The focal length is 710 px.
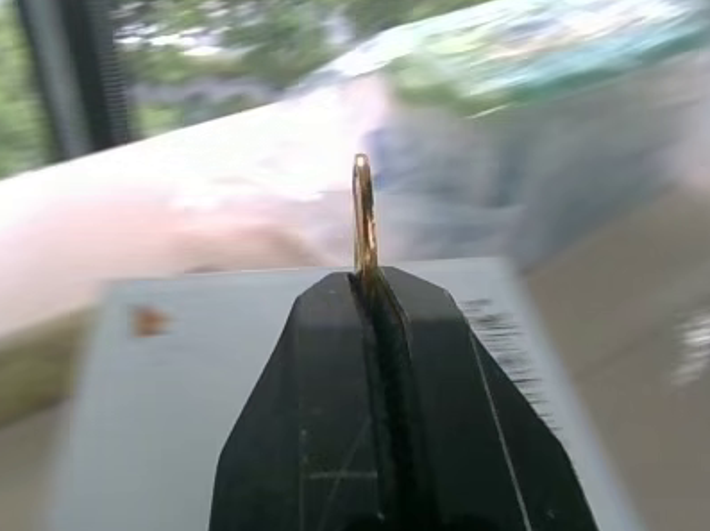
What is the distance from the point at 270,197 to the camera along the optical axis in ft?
1.68

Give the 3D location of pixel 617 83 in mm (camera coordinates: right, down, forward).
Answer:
(148, -104, 407)

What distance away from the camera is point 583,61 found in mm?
431

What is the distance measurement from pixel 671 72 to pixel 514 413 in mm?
417

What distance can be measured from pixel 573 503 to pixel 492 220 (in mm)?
340

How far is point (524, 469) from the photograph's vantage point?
63 mm

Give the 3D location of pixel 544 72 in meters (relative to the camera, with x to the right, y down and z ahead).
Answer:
(0.111, -0.114, 0.422)

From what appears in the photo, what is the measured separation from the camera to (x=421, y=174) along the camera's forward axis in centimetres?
41.5

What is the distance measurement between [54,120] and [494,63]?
56.8 cm

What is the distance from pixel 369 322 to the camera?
8.3cm

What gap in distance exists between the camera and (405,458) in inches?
2.59

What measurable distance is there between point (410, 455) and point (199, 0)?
2.785 ft

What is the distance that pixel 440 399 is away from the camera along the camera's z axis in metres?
0.07

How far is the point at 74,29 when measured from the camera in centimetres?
77.2

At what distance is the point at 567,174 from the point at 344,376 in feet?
1.22

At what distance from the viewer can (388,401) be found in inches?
2.82

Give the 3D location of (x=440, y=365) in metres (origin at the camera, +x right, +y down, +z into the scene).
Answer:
(0.008, 0.010, 0.071)
